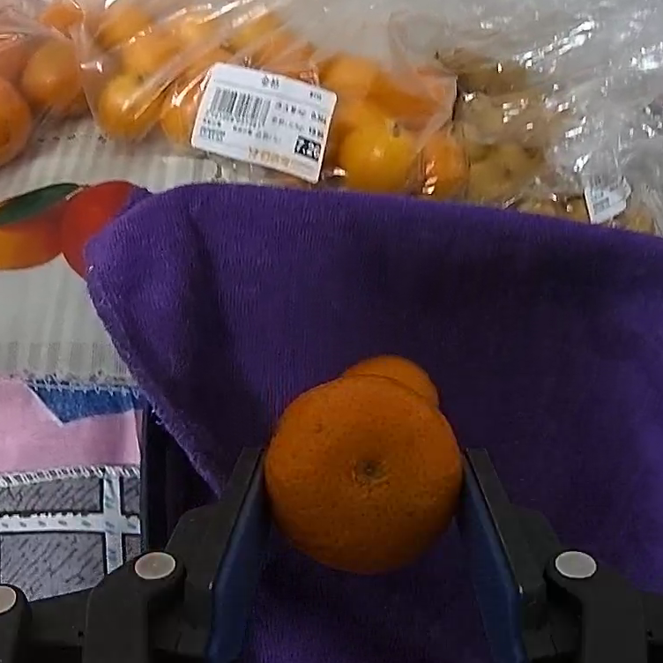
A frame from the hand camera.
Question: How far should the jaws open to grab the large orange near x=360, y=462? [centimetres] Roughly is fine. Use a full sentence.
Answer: The large orange near x=360, y=462 measures 4 cm across.

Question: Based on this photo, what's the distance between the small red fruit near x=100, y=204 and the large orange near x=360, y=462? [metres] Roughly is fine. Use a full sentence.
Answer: The Euclidean distance from the small red fruit near x=100, y=204 to the large orange near x=360, y=462 measures 0.16 m.

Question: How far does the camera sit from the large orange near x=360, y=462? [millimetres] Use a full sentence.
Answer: Measured from the camera, the large orange near x=360, y=462 is 101 mm away.

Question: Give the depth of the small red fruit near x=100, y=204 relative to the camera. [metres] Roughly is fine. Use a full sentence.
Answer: The distance from the camera to the small red fruit near x=100, y=204 is 0.19 m.

